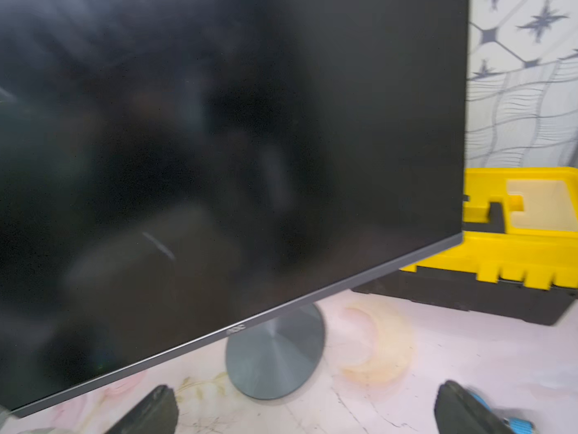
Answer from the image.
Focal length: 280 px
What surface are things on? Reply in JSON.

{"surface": "pale tabletop with a floral-like pattern"}

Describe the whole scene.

A large monitor with a dark screen stands tilted in view on a round grey base, on a pale patterned surface. Behind it to the right is a yellow and black box, with white patterned material in the background. Dark gripper tips show at the bottom edge, with a small blue object near the right one.

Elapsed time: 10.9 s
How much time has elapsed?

The elapsed time is 10.9 s.

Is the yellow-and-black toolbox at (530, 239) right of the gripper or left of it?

right

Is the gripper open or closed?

It's open.

